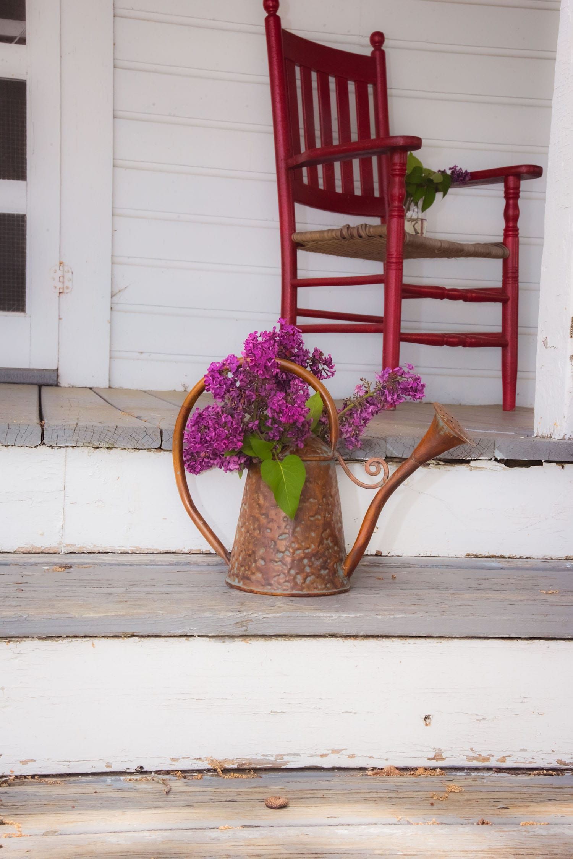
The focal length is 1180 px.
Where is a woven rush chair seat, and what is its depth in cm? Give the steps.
Position in the image: (376, 244)
Edges: (292, 239), (509, 252)
Apparent span = sqrt((509 - 292)^2 + (252 - 239)^2) = 217 px
Physical span ≈ 47.5 cm
Distance from the camera = focal length * physical span / apparent span = 1180 * 47.5 / 217 = 258.3 cm
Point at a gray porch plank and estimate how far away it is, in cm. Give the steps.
Position in the image: (91, 422)
Edges: (42, 408), (161, 440)
Apparent span = sqrt((161 - 42)^2 + (440 - 408)^2) = 123 px
Physical span ≈ 19.9 cm
Distance from the camera = focal length * physical span / apparent span = 1180 * 19.9 / 123 = 190.9 cm
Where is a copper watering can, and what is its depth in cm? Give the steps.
Position in the image: (317, 513)
Edges: (219, 554), (459, 425)
Apparent span = sqrt((459 - 219)^2 + (554 - 425)^2) = 272 px
Physical span ≈ 40.7 cm
Distance from the camera = focal length * physical span / apparent span = 1180 * 40.7 / 272 = 176.6 cm
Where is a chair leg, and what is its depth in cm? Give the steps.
Position in the image: (510, 291)
Edges: (509, 410), (512, 176)
Apparent span = sqrt((512 - 509)^2 + (410 - 176)^2) = 234 px
Physical span ≈ 54.3 cm
Distance from the camera = focal length * physical span / apparent span = 1180 * 54.3 / 234 = 273.8 cm
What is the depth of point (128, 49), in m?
2.861
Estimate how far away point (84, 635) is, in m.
1.655
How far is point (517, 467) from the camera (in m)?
1.985
